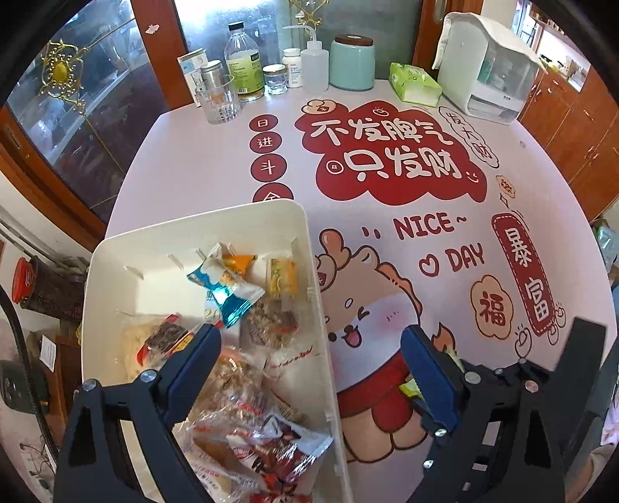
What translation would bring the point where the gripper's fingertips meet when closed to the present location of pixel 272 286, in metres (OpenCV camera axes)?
(-0.033, -0.012, 0.091)

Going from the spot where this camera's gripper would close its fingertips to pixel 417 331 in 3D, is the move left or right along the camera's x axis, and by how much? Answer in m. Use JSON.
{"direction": "right", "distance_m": 0.049}

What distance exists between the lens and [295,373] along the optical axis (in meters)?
0.214

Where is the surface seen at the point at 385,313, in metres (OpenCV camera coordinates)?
(0.082, 0.054, 0.239)

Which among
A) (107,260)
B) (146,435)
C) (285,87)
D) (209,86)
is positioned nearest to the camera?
(146,435)

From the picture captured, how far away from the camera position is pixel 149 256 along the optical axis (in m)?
0.229

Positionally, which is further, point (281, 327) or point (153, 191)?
point (153, 191)

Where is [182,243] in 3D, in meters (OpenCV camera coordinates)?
(-0.130, -0.020, 0.222)

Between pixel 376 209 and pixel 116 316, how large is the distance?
0.347m

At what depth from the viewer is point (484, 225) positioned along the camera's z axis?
282 mm

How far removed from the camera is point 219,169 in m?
0.334

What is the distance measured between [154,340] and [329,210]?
25.1cm

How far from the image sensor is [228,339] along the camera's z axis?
20.9 centimetres

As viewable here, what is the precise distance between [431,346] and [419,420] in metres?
0.180

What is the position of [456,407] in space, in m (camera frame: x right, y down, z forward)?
(0.047, 0.046, 0.054)

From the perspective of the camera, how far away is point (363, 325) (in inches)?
9.23

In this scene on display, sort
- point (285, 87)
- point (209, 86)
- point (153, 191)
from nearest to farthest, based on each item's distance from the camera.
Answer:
point (153, 191) → point (209, 86) → point (285, 87)

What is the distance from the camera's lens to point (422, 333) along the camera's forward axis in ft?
0.311

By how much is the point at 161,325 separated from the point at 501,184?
0.569 meters

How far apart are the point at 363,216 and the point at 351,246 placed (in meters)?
0.048

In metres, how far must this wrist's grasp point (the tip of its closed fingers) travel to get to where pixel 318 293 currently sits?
0.035

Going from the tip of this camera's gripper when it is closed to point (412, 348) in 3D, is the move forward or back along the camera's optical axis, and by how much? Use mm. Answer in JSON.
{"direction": "back", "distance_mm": 38}

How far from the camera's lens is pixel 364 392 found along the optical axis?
0.206 meters

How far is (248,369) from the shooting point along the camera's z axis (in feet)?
0.606

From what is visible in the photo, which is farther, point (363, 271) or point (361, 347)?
point (363, 271)

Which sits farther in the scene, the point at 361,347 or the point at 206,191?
the point at 206,191
